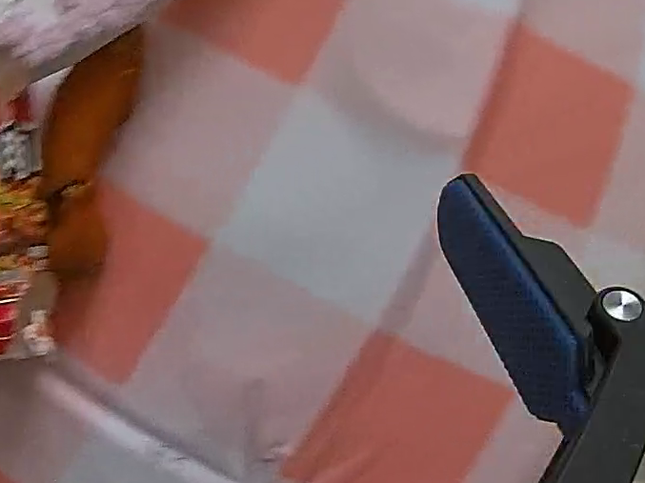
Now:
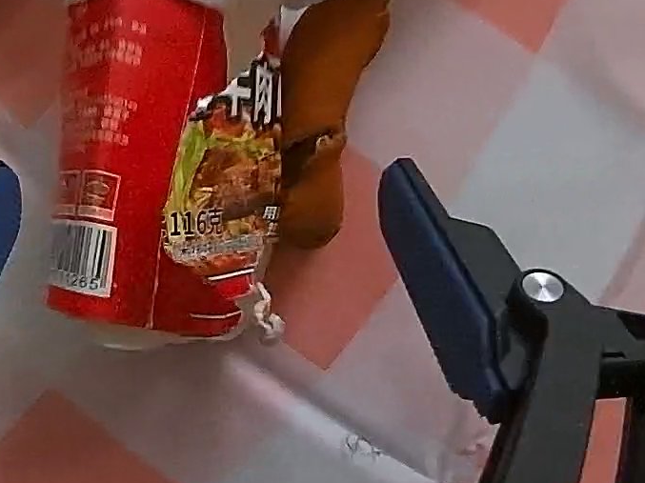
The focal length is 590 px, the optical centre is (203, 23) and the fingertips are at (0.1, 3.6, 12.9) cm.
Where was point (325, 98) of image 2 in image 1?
[72, 153]
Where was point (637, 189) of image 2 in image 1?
[415, 208]
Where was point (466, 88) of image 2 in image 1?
[226, 128]
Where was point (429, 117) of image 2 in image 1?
[193, 158]
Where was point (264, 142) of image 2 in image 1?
[21, 194]
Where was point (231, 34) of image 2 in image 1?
out of view
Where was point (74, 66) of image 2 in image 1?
out of view
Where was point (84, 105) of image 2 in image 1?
out of view
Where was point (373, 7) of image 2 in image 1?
[118, 67]
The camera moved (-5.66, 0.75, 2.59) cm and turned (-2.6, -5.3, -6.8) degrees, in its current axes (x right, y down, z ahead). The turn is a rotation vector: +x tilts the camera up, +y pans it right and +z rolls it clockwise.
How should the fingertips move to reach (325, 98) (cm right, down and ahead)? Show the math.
In image 1: (72, 153)
Lens distortion: small
Corrected for the turn = (72, 153) rotated by (2.6, 5.3, 6.8) degrees = (117, 111)
Shift in x = 117 - 325 = -208 px
Pixels from centre = 117 - 203 = -86 px
Depth = (focal length * move right - pixels from centre * move ahead) / shift = (590 * (-5.66) - (-86) * 2.59) / (-208) = (-3339.4 - (-222.74)) / (-208) = -3116.66 / (-208) = 15.0 cm
Right of the camera = (x - centre x) * depth / focal length = (325 - 203) * 15.0 / 590 = 3.1 cm
Down from the camera = (y - centre y) * depth / focal length = (98 - 23) * 15.0 / 590 = 1.9 cm
From the fingertips = (right, down, depth) - fingertips = (3.1, 1.9, 15.0) - (0.1, 3.6, 12.9) = (3.0, -1.7, 2.1) cm
If I closed now, would that point be between the fingertips? no
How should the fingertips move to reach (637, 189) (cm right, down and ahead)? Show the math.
In image 1: (415, 208)
Lens distortion: too large to triangulate
Estimated depth: about 13.8 cm
Right of the camera: about 13.2 cm
Down from the camera: about 5.0 cm
From the fingertips = (right, down, depth) - fingertips = (13.2, 5.0, 13.8) - (0.1, 3.6, 12.9) = (13.1, 1.4, 0.9) cm
If I closed now, would that point be between the fingertips? no
